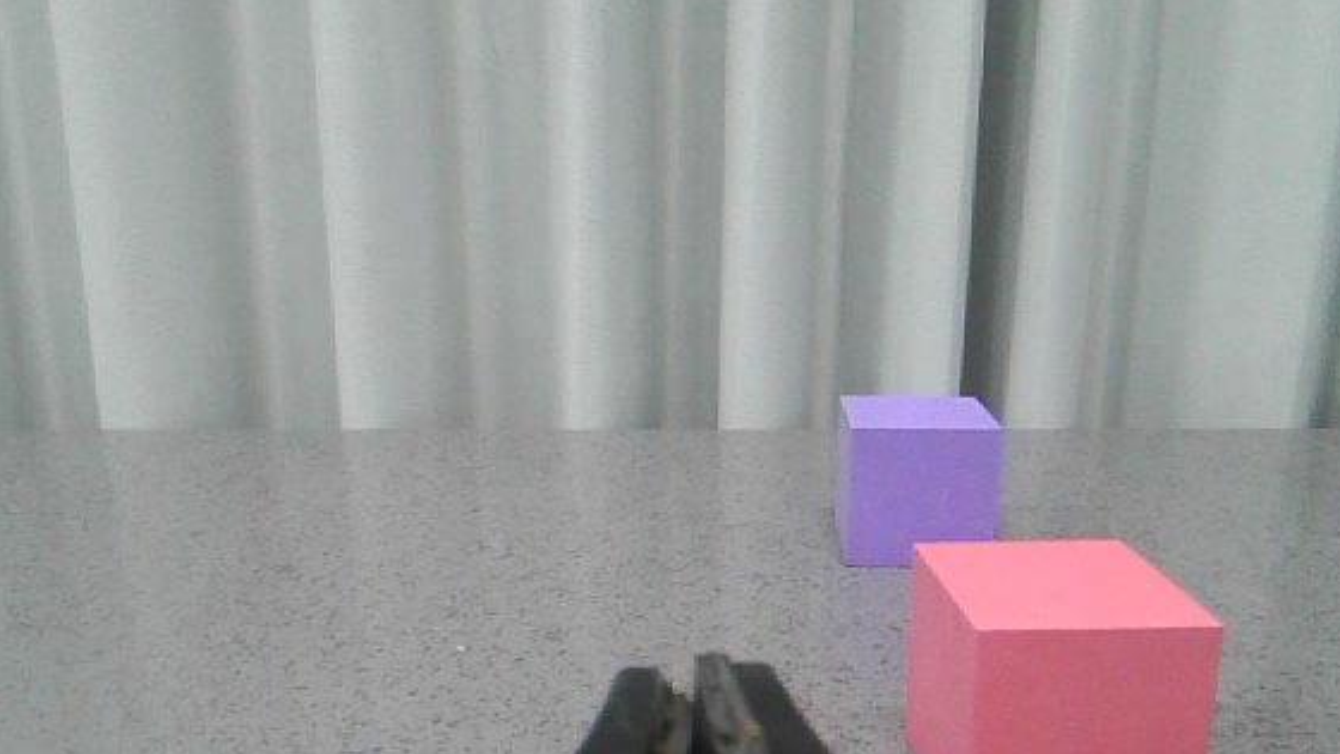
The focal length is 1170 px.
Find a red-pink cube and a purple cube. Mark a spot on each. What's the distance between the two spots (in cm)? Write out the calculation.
Red-pink cube: pixel (1061, 659), depth: about 28.4 cm
Purple cube: pixel (922, 458), depth: about 47.5 cm
Offset across the image: about 5.2 cm
Depth offset = 47.5 - 28.4 = 19.1 cm
Straight-line distance = sqrt(offset across the image^2 + depth offset^2) = sqrt(5.2^2 + 19.1^2) = 19.8 cm
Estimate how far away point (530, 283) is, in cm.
73.1
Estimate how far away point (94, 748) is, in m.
0.351
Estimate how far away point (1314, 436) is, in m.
0.693
